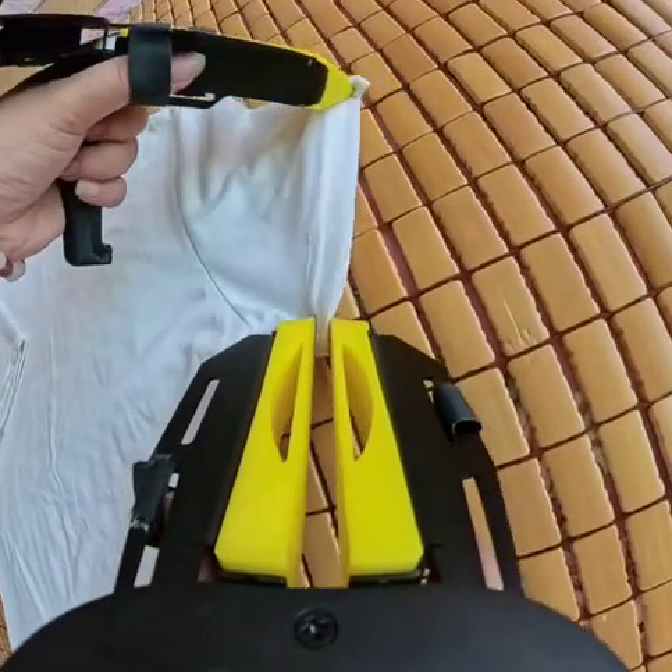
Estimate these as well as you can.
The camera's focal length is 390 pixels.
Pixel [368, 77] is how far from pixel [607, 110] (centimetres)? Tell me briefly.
From pixel [607, 110] to pixel [368, 77] it is 13.4 centimeters.

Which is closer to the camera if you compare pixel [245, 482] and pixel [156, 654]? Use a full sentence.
Between pixel [245, 482] and pixel [156, 654], the one more in the foreground is pixel [156, 654].

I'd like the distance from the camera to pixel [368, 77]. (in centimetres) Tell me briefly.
Measured from the camera, pixel [368, 77] is 20.0 centimeters away.

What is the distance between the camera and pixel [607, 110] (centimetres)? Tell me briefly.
The camera is separated from pixel [607, 110] by 14.2 centimeters.

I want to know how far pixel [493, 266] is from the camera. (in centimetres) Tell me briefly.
Looking through the camera, pixel [493, 266] is about 15.8 centimeters away.

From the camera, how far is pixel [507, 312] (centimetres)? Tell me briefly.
By my estimate, pixel [507, 312] is 15.4 centimeters from the camera.

